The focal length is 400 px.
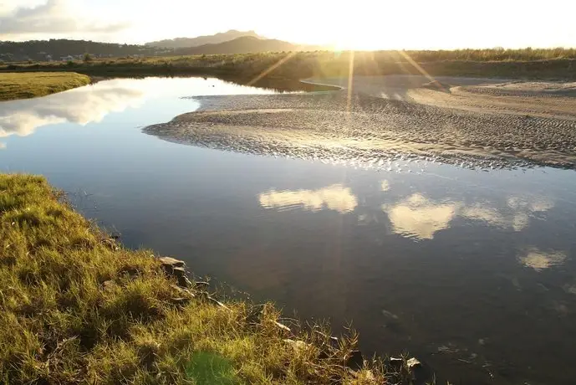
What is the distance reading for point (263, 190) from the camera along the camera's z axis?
547 inches

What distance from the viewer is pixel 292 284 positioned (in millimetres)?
8273

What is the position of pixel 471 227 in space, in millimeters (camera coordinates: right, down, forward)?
(4998, 943, 10852)

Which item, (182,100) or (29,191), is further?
(182,100)

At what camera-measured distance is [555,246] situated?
32.1 ft

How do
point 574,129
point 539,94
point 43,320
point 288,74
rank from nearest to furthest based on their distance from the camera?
point 43,320, point 574,129, point 539,94, point 288,74

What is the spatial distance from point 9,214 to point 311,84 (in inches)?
1942

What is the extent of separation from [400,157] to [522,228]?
7.29 meters

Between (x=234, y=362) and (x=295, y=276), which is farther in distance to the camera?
(x=295, y=276)

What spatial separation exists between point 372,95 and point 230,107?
48.6ft

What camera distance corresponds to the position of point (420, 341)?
666 cm

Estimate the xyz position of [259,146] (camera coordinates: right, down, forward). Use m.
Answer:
(-1.42, -2.31, 19.91)

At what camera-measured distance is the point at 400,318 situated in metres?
7.22

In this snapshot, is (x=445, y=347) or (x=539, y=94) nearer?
(x=445, y=347)

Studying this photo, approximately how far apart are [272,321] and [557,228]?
8717mm

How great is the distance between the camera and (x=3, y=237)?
9.02 meters

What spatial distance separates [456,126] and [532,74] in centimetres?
3855

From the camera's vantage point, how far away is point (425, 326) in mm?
6992

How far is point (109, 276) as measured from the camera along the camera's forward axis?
298 inches

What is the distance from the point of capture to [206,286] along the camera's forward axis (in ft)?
26.7

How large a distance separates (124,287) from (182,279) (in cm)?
118

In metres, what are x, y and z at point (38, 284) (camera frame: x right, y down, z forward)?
(-4.43, 1.64, 7.10)

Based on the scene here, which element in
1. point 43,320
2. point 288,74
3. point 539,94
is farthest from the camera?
point 288,74
